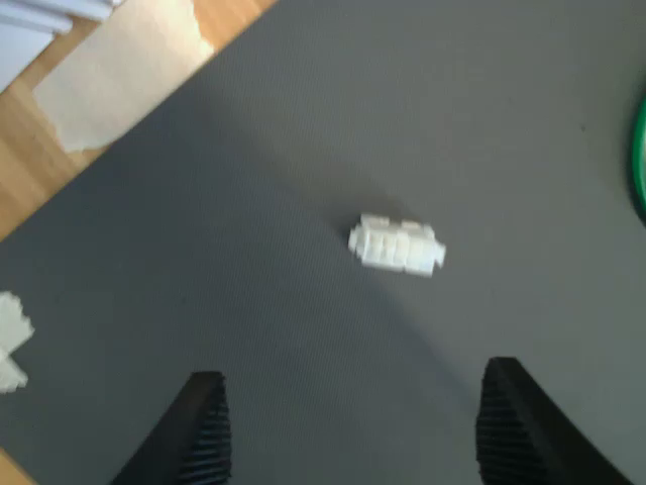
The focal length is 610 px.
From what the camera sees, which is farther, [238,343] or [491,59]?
[238,343]

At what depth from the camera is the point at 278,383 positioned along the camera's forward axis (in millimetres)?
226

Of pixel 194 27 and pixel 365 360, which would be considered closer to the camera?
pixel 194 27

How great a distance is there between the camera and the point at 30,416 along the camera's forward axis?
231 mm

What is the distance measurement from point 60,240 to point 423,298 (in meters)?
0.13

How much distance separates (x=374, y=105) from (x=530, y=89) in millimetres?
51

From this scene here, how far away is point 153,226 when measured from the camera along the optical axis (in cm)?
21.5

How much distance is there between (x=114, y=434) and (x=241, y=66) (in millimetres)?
143

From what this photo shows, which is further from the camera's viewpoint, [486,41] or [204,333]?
[204,333]

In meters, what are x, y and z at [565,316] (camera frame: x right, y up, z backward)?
(0.085, -0.026, -0.218)

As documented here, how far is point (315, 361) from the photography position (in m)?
0.22

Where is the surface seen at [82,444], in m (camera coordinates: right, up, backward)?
(-0.091, -0.076, -0.233)

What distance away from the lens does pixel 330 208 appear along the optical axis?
0.693ft

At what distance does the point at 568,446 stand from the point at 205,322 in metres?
0.15

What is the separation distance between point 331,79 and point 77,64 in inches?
3.32

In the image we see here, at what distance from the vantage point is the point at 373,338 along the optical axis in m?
0.22

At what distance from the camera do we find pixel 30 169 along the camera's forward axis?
8.37 inches

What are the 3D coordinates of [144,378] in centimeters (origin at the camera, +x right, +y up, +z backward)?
(-6.6, -5.0, -22.6)

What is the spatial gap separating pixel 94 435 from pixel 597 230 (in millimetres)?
196

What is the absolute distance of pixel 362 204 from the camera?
21.1 centimetres

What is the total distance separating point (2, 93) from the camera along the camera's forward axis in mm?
208
